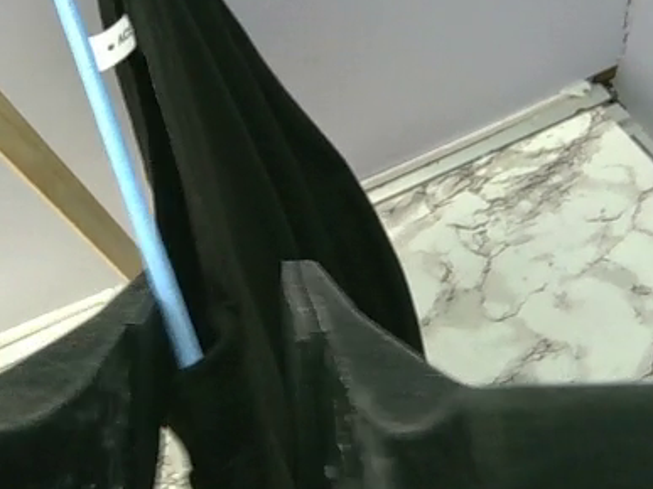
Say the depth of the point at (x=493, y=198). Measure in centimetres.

Around 63.8 centimetres

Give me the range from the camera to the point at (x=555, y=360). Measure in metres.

Around 0.553 metres

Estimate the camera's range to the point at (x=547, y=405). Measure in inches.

Around 1.4 inches

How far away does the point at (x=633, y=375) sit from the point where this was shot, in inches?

Around 21.2 inches

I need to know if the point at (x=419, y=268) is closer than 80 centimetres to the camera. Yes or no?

Yes

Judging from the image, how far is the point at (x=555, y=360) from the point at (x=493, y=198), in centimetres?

Around 16.1 centimetres

